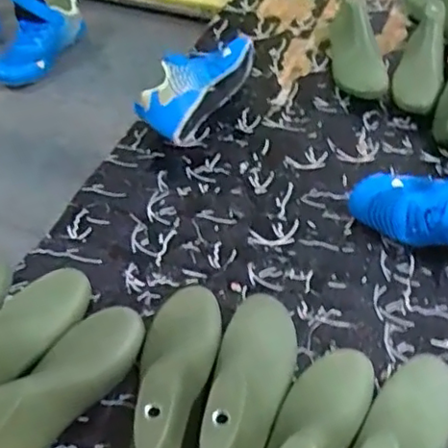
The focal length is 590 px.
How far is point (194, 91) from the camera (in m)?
0.864
